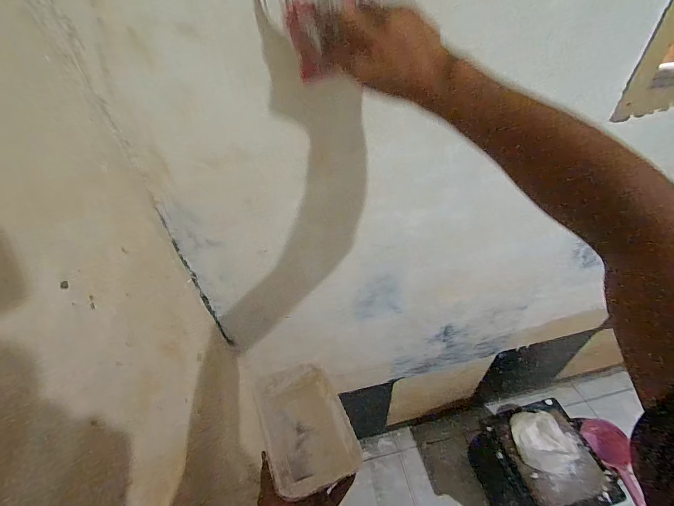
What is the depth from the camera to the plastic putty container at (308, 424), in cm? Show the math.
Edges: (285, 370), (325, 490)
Physical span parallel to the image plane ≈ 18.5 cm
Span in pixels = √((325 - 285)² + (490 - 370)²) = 126 px
Focal length ≈ 320 px
Distance = focal length × physical span / span in pixels = 320 × 18.5 / 126 = 47.0 cm
